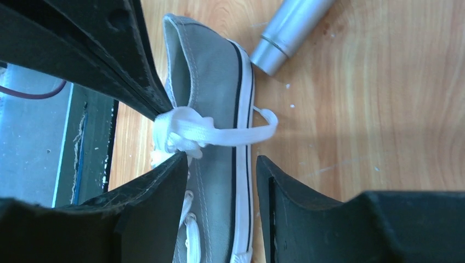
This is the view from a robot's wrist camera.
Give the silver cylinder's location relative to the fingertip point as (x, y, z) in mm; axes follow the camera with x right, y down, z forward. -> [58, -105, 26]
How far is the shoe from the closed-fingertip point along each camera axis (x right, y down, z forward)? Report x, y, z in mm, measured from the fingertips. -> [-9, -54, 35]
